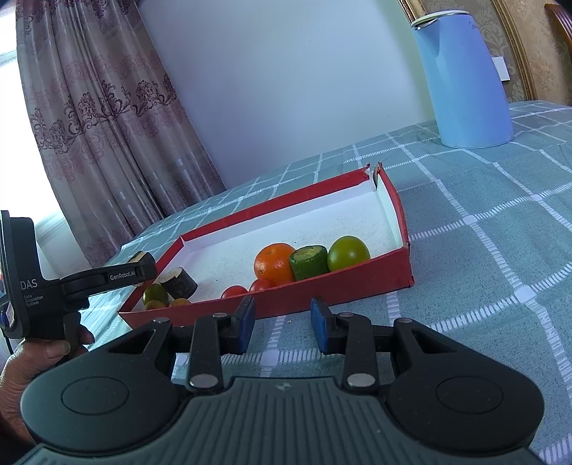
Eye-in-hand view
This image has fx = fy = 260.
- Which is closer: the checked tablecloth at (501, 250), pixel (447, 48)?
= checked tablecloth at (501, 250)
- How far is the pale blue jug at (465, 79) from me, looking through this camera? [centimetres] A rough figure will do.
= 28
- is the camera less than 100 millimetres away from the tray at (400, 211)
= No
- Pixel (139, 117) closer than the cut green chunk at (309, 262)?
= No
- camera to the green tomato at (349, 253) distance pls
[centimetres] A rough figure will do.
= 20
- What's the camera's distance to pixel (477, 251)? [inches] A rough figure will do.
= 7
